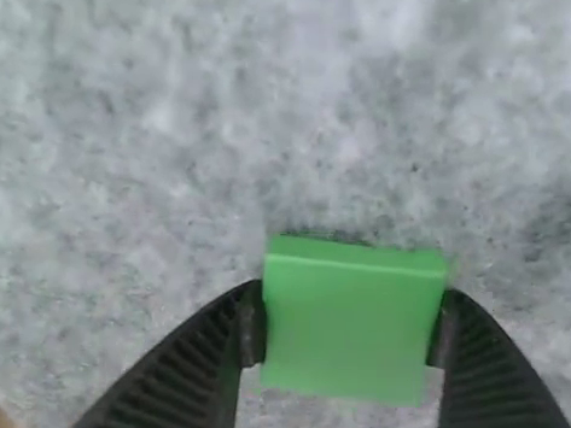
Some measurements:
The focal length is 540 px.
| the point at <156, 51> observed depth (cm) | 10.6 |
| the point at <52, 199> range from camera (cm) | 12.4 |
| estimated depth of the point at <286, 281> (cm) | 11.5 |
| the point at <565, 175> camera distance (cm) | 10.7 |
